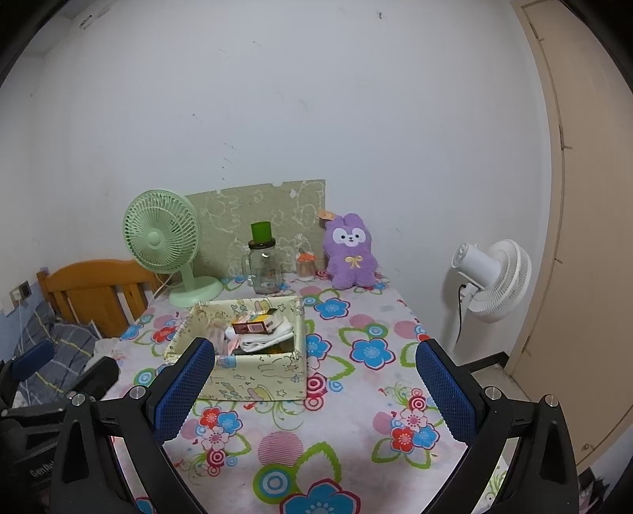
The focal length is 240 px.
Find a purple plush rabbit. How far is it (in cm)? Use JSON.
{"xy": [351, 250], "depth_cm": 64.4}
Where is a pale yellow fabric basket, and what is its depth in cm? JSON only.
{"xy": [253, 375], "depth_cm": 29.6}
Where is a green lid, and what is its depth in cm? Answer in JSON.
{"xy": [262, 232], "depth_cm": 60.1}
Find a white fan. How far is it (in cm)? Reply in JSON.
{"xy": [494, 274], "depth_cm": 61.8}
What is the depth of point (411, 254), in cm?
79.7
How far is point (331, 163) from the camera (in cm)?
67.1
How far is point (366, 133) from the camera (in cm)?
64.0
